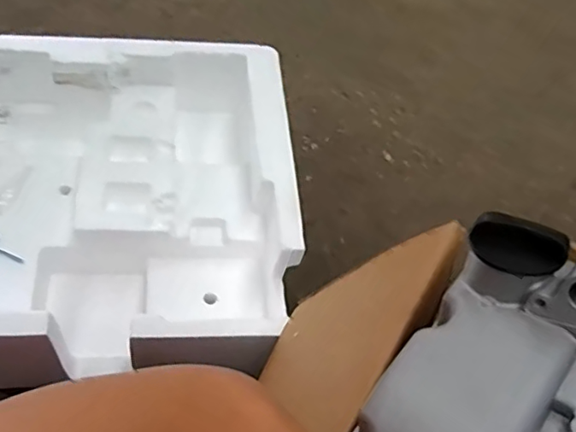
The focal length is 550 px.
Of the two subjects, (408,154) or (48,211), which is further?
(408,154)

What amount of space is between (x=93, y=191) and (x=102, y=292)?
0.162 metres

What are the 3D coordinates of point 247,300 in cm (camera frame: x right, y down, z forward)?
(-6.7, 13.3, 83.9)

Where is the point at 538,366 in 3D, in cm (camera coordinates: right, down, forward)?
(13.9, 8.7, 32.8)

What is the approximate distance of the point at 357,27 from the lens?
1.432m

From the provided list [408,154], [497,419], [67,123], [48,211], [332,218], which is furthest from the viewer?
[408,154]

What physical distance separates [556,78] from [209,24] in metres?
0.789

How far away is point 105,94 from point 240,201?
308mm

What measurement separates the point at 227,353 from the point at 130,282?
0.275 metres

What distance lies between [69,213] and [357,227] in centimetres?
51.1

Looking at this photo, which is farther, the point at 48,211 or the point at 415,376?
the point at 48,211

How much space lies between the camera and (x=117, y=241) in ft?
2.764

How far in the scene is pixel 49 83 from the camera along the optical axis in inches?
36.32

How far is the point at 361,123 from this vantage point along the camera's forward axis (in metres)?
1.242

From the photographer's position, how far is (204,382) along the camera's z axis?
286mm

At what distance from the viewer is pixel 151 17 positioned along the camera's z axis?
1.381 m

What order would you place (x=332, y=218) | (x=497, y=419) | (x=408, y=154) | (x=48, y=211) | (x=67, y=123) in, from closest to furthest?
(x=497, y=419), (x=48, y=211), (x=67, y=123), (x=332, y=218), (x=408, y=154)

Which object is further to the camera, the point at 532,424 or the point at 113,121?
the point at 113,121

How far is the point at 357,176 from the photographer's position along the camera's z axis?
1115 millimetres

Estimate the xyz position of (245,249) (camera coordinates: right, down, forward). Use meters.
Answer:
(-0.070, 0.055, 0.854)

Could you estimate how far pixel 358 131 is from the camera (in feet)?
4.019

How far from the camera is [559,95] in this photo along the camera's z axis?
1280 mm

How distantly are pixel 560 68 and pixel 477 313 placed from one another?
1.119m
